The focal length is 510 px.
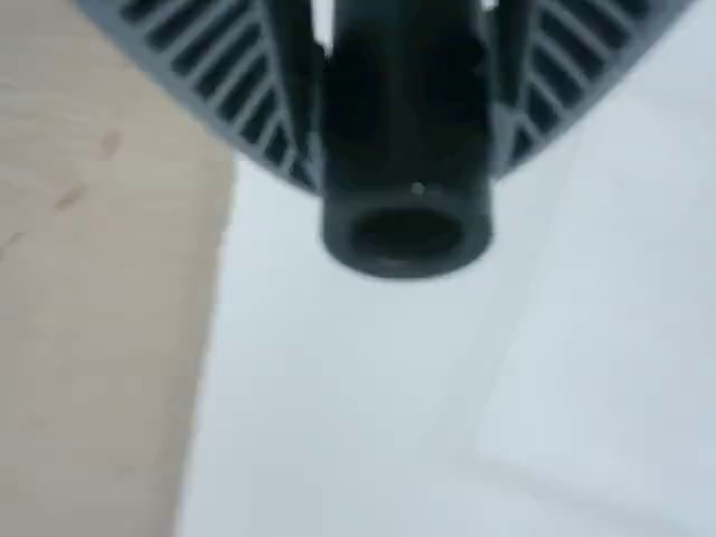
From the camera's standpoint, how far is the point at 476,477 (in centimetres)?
30.9

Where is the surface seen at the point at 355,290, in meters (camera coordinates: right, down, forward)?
(0.002, 0.018, 0.313)

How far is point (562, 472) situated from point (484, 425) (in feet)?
0.188

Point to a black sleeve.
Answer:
(408,229)

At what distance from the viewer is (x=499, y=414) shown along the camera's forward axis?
1.040ft

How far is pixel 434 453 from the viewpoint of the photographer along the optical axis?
0.307 meters

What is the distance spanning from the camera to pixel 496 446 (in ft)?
1.029

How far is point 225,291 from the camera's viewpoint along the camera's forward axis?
0.301 metres

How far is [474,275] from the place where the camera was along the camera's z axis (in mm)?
327

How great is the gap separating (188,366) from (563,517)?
0.245m

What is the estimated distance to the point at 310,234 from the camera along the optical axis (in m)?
0.314

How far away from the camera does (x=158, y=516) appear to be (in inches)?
10.95

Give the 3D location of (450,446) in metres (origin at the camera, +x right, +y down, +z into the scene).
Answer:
(0.060, 0.113, 0.309)
